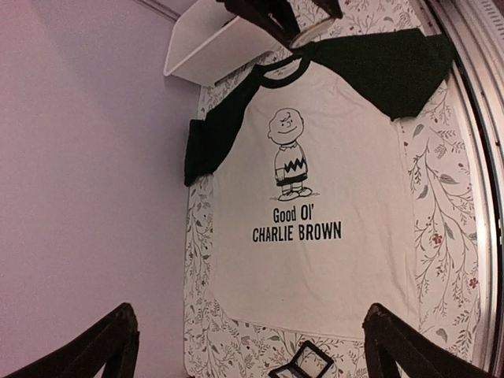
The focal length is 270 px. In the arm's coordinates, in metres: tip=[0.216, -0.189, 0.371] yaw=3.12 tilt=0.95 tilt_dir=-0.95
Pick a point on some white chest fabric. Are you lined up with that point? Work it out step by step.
White chest fabric: at (312, 196)
Where the gripper would land if it went straight down: (400, 268)
Gap right in the image ≈ -0.160 m
Gap up in the image ≈ 0.144 m
Image right, in the arm's axes = (cos(yaw), sin(yaw)) = (cos(3.12), sin(3.12)) = (-1.000, 0.022)
Image up, in the arm's axes = (-sin(yaw), cos(yaw)) = (-0.022, -1.000)
Move = gap right × image right + gap up × image up = -0.160 × (-1.000, 0.022) + 0.144 × (-0.022, -1.000) = (0.157, -0.148) m
Target = tip + move = (0.216, -0.189) + (0.157, -0.148) = (0.373, -0.337) m
Length of the move = √(0.157² + (-0.148)²) = 0.216 m
Lined up (within 0.02 m)? 0.216 ≥ 0.02, so no
